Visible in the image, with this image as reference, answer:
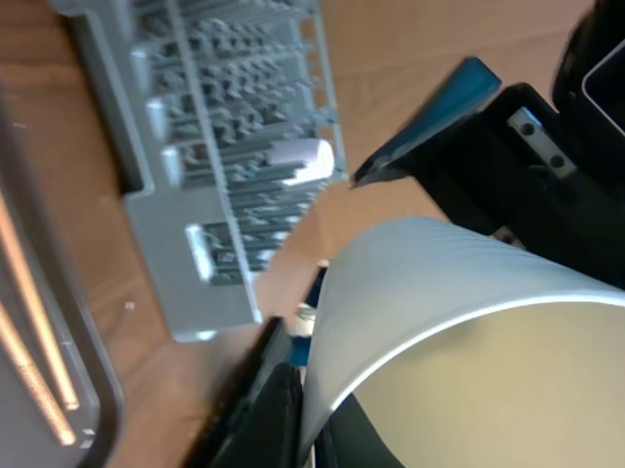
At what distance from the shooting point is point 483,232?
207 millimetres

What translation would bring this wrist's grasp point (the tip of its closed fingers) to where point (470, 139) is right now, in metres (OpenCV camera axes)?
(0.079, -0.079, 0.109)

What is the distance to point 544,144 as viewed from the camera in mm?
185

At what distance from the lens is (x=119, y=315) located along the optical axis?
365 millimetres

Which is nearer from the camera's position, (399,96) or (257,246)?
(257,246)

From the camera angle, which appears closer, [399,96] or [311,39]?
[311,39]

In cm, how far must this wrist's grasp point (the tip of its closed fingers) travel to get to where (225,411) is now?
45.8

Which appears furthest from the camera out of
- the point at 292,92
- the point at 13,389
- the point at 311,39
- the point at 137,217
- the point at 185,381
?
the point at 311,39

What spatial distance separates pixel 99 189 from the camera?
35.5cm

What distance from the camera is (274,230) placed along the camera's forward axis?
21.17 inches

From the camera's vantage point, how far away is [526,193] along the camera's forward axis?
192mm

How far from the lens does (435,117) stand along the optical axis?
0.164 m

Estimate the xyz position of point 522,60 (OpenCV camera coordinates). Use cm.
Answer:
(37.2, -30.8, 75.6)

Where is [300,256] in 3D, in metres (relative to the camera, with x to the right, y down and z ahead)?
(-0.025, 0.045, 0.832)

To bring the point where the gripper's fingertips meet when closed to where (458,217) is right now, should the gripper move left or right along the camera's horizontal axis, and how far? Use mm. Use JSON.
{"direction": "right", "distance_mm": 77}

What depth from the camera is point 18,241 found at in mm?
280

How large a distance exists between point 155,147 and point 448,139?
0.791 feet

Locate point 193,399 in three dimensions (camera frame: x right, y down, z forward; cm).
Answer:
(-13.2, 18.4, 46.2)

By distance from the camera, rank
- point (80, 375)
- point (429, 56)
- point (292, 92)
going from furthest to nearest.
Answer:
point (429, 56) → point (292, 92) → point (80, 375)

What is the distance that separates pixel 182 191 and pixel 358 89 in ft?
1.862

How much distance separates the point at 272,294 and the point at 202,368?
0.225 metres

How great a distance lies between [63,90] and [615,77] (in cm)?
35.6

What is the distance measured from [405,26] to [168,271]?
63.0 cm

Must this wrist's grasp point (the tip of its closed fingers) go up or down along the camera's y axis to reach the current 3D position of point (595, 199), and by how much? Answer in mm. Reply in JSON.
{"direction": "up", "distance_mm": 48}

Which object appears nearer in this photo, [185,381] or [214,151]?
[214,151]

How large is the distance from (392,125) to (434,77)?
11.5 cm

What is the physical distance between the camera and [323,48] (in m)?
0.773
